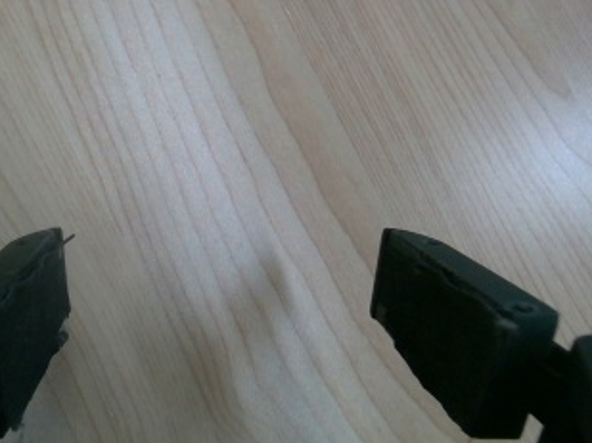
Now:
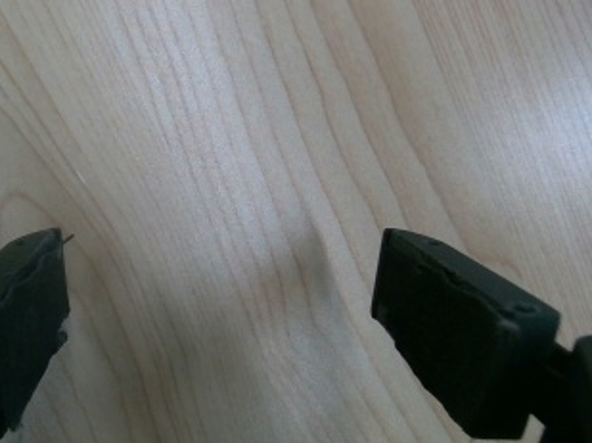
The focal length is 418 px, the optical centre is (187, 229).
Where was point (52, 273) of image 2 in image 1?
on the gripper
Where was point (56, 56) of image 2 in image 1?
[20, 158]
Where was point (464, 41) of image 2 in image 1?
[375, 126]
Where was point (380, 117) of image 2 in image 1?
[307, 195]
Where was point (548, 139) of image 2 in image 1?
[457, 205]
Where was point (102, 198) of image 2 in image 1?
hidden
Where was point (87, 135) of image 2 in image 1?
[48, 224]
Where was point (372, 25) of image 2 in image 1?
[295, 118]
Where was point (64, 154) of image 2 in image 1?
hidden
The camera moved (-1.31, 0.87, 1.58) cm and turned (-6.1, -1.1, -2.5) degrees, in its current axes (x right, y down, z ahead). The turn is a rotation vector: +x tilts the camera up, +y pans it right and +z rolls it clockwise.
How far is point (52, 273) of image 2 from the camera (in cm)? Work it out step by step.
In image 1: it moves with the camera, so can't triangulate
Depth ≈ 8.3 cm
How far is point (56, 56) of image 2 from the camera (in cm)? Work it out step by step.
In image 1: (20, 158)
Lens distortion: small
With the camera's turn undone = (20, 158) rotated by (6.1, 1.1, 2.5) degrees = (29, 105)
Disparity in y = 105 − 56 = 49 px
Pixels from centre = 105 − 229 = -124 px
Depth = (focal length × move down − pixels from centre × move ahead) ÷ disparity = (418 × 0.87 − (-124) × 1.58) ÷ 49 = (363.66 − (-195.92)) ÷ 49 = 559.58 ÷ 49 = 11.4 cm
